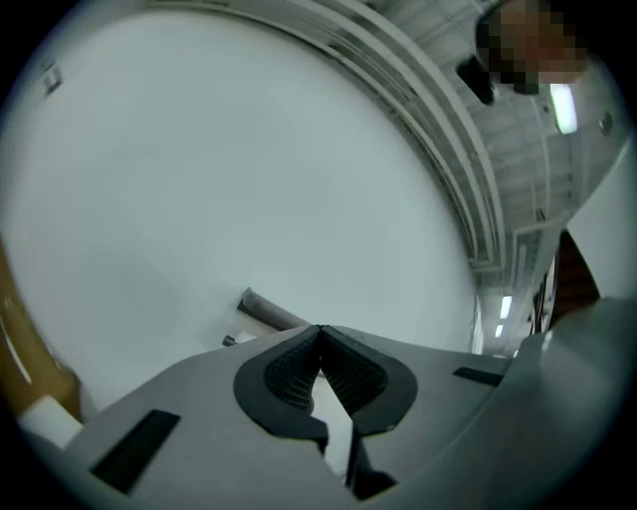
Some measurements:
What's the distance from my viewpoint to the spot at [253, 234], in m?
Somewhere near 0.320 meters.
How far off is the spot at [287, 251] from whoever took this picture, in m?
Looks like 0.355 meters.
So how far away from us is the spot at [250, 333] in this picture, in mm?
Looks like 280 millimeters.
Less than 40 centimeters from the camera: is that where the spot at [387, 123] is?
no
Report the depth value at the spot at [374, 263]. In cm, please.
Approximately 50.8 centimeters.
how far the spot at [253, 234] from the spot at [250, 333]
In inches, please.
About 8.4 inches.
